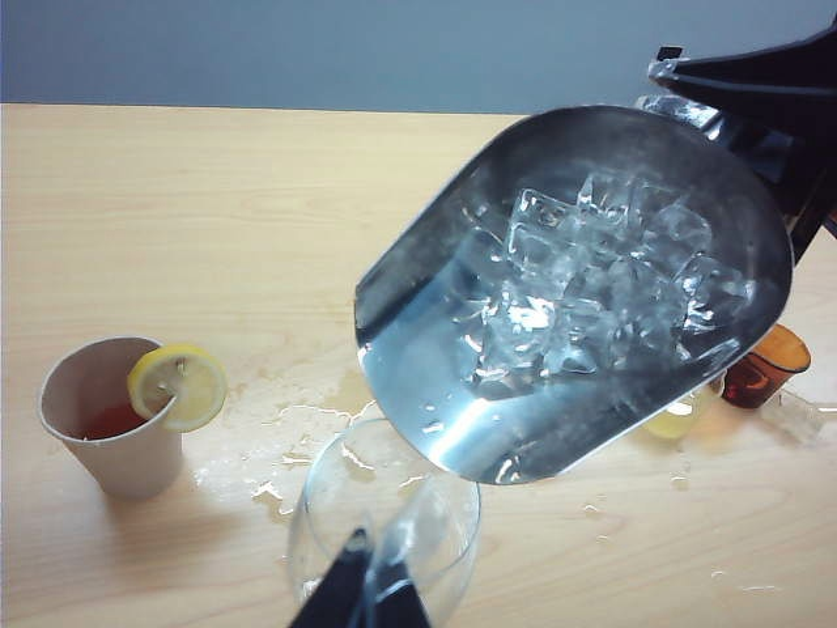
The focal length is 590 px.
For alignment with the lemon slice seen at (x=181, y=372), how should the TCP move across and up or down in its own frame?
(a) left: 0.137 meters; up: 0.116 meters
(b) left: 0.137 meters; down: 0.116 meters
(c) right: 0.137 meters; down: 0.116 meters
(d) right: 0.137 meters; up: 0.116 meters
b
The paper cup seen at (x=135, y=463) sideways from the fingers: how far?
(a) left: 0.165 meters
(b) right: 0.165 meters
a
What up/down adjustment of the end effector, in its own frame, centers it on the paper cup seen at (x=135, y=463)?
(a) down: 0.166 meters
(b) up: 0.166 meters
a
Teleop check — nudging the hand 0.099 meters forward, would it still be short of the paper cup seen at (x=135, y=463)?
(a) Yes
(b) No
a
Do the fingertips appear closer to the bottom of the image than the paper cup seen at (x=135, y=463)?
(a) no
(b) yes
b
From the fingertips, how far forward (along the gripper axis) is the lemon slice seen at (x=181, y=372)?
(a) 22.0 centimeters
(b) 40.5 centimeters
a
